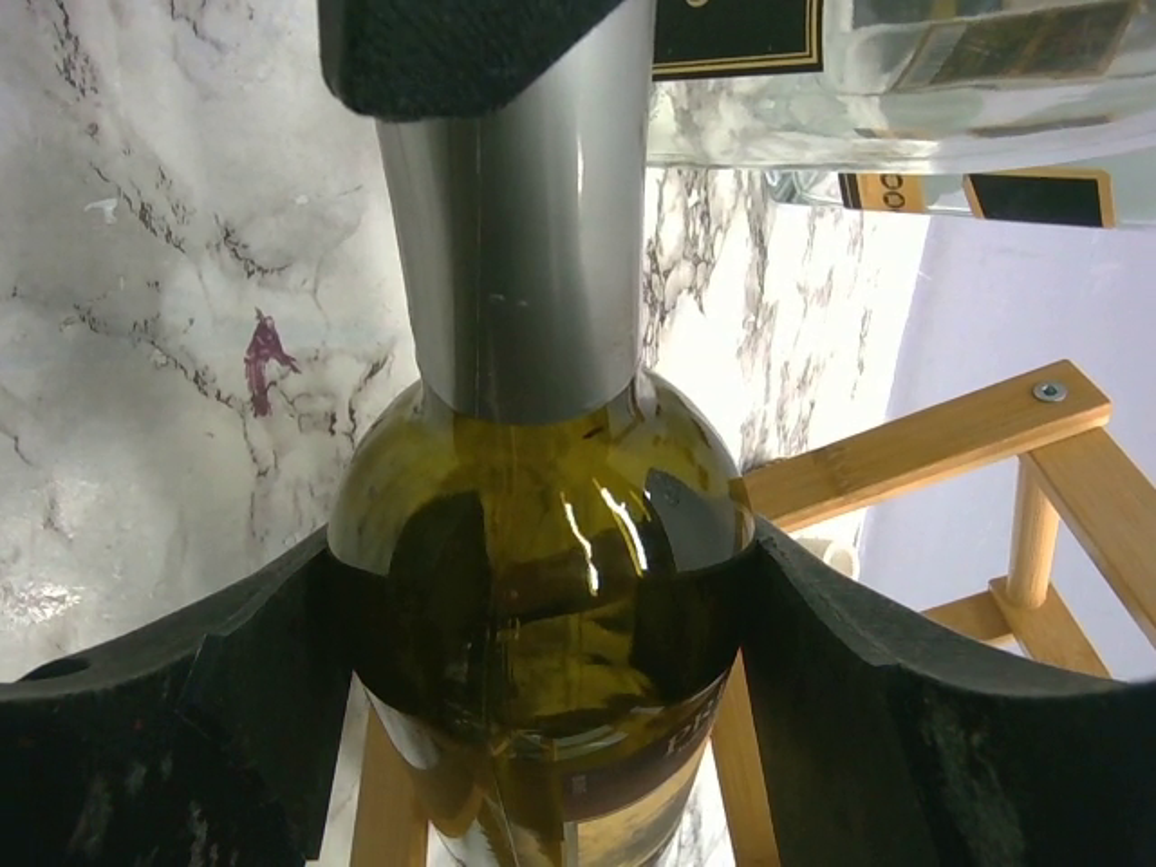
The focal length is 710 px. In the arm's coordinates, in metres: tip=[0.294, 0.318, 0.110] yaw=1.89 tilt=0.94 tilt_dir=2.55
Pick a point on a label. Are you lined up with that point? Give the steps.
Label: pixel (1057, 197)
Going straight down, the gripper lands at: (327, 432)
Error right in the picture ~ 0.238 m
Error up in the picture ~ 0.061 m
Picture right, in the arm's axes = (cos(yaw), sin(yaw)) = (cos(1.89), sin(1.89)) = (-0.314, 0.949)
Picture up, in the arm's axes = (-sin(yaw), cos(yaw)) = (-0.949, -0.314)
Move = error right * picture right + error up * picture up = 0.238 * (-0.314, 0.949) + 0.061 * (-0.949, -0.314) = (-0.133, 0.207) m
Goal = tip + move = (0.294, 0.318) + (-0.133, 0.207) = (0.161, 0.525) m
Distance to move = sqrt((-0.133)**2 + 0.207**2) = 0.246 m
Lined up (within 0.02 m)? 0.246 >= 0.02, so no
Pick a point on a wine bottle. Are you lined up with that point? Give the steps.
Wine bottle: pixel (544, 528)
Going straight down, the gripper lands at: (327, 432)
Error right in the picture ~ -0.036 m (as if seen from straight overhead; perspective puts the point's pixel right of the landing spot)
Error up in the picture ~ 0.027 m (as if seen from straight overhead; perspective puts the point's pixel below the landing spot)
Picture right, in the arm's axes = (cos(yaw), sin(yaw)) = (cos(1.89), sin(1.89)) = (-0.314, 0.949)
Picture up, in the arm's axes = (-sin(yaw), cos(yaw)) = (-0.949, -0.314)
Move = error right * picture right + error up * picture up = -0.036 * (-0.314, 0.949) + 0.027 * (-0.949, -0.314) = (-0.014, -0.043) m
Goal = tip + move = (0.294, 0.318) + (-0.014, -0.043) = (0.280, 0.275) m
Distance to move = sqrt((-0.014)**2 + (-0.043)**2) = 0.045 m
Lined up (within 0.02 m)? 0.045 >= 0.02, so no
